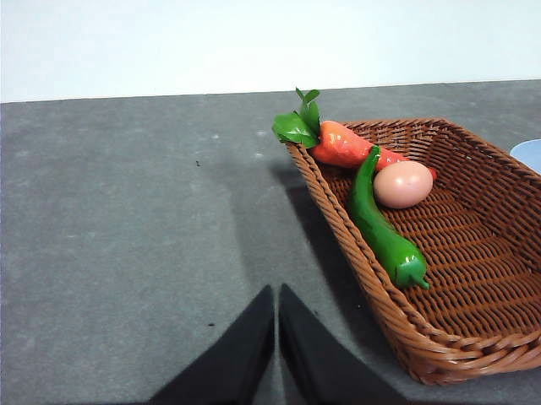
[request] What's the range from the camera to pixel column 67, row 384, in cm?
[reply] 22.6
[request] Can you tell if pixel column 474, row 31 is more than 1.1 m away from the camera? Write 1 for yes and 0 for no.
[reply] 0
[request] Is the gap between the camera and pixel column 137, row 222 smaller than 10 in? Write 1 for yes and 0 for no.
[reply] 0
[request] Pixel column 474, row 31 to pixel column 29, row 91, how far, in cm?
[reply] 82.9
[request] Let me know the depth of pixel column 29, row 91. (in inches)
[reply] 25.4
